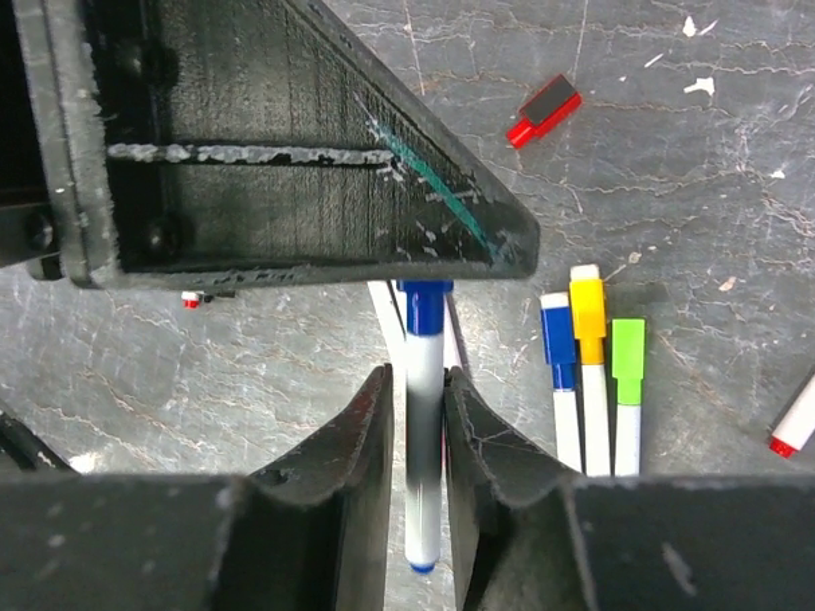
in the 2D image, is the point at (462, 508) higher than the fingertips no
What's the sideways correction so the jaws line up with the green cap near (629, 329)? right: 8.3 cm
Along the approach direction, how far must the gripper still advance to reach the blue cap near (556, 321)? 5.7 cm
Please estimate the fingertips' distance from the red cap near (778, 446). 14.3 cm
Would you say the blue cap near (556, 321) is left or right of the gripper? right
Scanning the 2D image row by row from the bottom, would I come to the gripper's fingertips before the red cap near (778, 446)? no
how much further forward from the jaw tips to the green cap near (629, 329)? 4.7 cm
